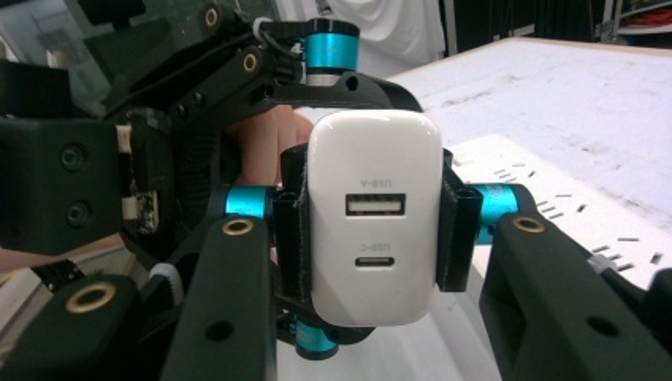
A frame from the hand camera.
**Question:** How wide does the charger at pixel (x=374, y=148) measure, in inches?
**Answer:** roughly 1.3 inches

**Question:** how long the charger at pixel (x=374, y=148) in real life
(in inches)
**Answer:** roughly 2.2 inches

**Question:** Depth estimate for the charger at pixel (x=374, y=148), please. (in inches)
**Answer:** roughly 3.5 inches

